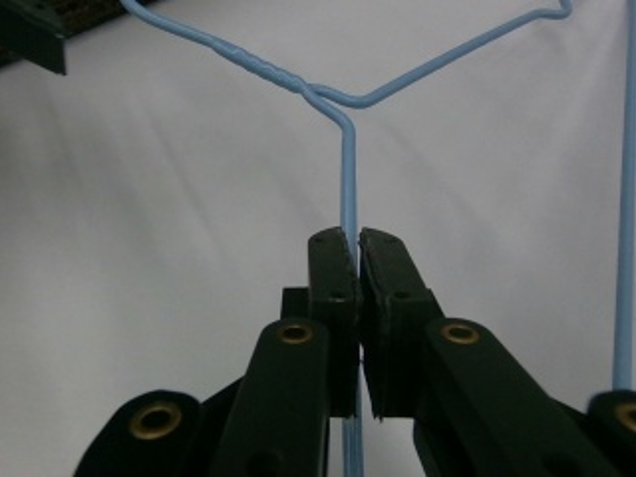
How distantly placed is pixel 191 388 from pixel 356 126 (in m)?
0.143

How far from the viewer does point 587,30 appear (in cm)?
23.1

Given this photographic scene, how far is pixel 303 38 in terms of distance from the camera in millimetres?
256

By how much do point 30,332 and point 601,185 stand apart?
0.835 feet

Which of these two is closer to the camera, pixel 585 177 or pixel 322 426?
pixel 322 426

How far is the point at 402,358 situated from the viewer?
77 mm

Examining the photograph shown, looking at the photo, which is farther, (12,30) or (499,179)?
(499,179)

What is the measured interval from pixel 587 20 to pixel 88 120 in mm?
283

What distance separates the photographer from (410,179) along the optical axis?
0.200 metres

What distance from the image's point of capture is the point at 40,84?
0.869 ft

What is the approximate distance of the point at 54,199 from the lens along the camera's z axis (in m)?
0.219

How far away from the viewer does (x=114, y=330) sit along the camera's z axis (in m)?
0.181

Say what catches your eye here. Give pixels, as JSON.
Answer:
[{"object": "thin wire", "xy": [352, 150]}]

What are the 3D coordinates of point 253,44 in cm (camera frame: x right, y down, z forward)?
(-3.9, -11.7, 25.9)

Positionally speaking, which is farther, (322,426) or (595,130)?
(595,130)

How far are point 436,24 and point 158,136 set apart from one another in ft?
0.555

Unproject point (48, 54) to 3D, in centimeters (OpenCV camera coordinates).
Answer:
(-10.2, -7.0, 16.2)

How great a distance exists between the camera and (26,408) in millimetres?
169
